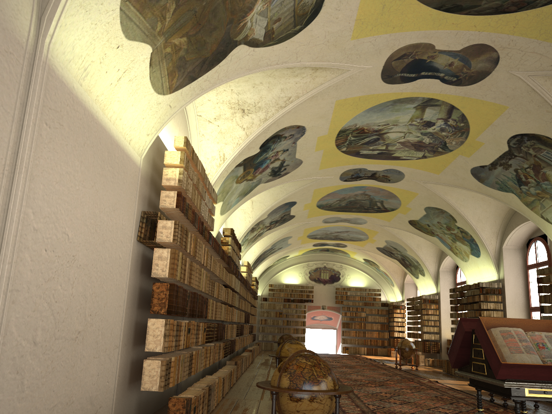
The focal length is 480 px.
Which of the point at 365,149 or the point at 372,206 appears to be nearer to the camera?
the point at 365,149

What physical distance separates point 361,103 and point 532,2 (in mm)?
4538

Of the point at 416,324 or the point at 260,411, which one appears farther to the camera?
the point at 416,324

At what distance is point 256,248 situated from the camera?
2710 centimetres

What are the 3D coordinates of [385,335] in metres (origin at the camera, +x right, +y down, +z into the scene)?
(8.02, 8.74, 35.11)

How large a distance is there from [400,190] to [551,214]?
6019mm

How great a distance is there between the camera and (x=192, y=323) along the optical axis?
9.43 m

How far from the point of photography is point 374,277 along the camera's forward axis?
36.9 metres

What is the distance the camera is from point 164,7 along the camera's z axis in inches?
231

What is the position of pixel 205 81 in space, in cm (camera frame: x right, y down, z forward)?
(-118, -226, 801)

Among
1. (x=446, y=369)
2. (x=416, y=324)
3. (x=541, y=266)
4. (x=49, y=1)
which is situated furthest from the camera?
(x=416, y=324)

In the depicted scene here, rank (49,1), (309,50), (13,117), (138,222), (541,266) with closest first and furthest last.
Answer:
(13,117)
(49,1)
(138,222)
(309,50)
(541,266)

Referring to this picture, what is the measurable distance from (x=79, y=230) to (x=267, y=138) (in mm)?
7530

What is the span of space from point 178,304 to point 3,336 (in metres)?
4.02

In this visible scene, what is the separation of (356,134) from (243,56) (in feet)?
21.9

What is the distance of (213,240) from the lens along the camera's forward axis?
38.3ft

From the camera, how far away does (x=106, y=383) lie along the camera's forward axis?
6352mm

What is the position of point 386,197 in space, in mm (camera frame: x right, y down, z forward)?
(4801, -847, 20715)

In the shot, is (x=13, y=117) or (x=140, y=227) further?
(x=140, y=227)

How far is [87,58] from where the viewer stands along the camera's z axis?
5144 mm

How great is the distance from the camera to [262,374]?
17.3m

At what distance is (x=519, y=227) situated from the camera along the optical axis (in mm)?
18214

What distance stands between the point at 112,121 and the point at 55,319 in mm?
2626
